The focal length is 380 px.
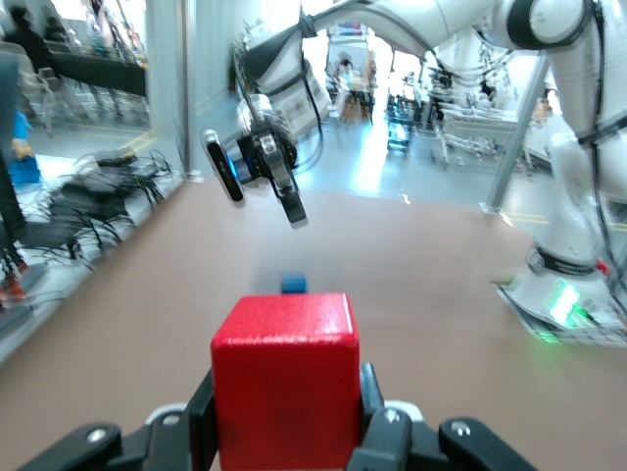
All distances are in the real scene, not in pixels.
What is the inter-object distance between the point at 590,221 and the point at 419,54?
48.9cm

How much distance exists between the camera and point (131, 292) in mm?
761

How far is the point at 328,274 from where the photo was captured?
35.87 inches

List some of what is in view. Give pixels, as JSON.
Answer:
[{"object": "blue cube", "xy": [292, 283]}]

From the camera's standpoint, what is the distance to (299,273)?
90.0 cm

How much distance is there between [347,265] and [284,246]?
17.7cm

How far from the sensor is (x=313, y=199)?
1.38 m

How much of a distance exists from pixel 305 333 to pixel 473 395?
0.60 metres

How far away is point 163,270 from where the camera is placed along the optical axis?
2.781ft

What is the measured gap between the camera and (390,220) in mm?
1280

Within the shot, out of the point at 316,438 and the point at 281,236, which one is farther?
the point at 281,236

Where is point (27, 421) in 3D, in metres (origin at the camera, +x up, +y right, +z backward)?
(-0.236, -0.376, -0.491)

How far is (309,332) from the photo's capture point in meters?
0.13

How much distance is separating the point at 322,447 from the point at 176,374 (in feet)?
1.74

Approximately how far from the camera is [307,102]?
1.895ft

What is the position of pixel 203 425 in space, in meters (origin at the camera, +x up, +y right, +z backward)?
(-0.062, -0.038, -0.126)

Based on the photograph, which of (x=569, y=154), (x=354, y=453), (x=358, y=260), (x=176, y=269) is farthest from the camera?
(x=358, y=260)

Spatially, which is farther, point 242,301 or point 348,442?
point 242,301
